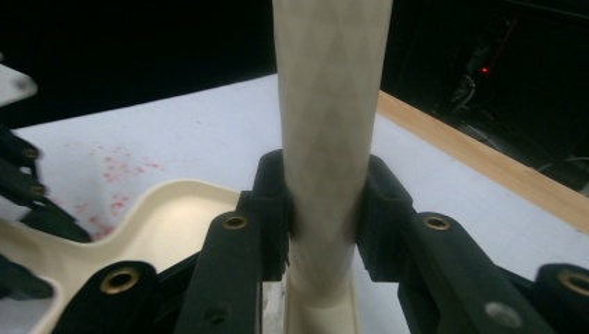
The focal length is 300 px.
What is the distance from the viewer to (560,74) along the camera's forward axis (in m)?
1.33

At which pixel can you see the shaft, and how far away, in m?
(327, 139), 0.069 m

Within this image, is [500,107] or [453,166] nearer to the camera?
[453,166]

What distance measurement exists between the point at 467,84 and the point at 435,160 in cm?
155.7

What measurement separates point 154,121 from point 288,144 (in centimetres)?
30.9

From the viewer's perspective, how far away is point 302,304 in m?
0.12

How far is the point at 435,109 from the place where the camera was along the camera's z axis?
1603 millimetres

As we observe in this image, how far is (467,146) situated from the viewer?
387 mm

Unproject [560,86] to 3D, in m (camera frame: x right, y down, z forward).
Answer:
(1.191, -0.356, 1.340)

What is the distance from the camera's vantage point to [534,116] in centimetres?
145.8

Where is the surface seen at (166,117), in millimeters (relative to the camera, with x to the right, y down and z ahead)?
(-148, -57, 348)

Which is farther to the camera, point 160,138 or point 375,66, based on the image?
point 160,138

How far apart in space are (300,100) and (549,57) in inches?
71.21

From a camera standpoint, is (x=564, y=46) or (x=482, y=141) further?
(x=482, y=141)

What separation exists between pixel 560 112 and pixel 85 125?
1.77 meters

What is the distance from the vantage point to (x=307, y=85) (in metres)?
0.06

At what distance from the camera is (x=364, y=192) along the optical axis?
85 mm

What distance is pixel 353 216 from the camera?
86mm
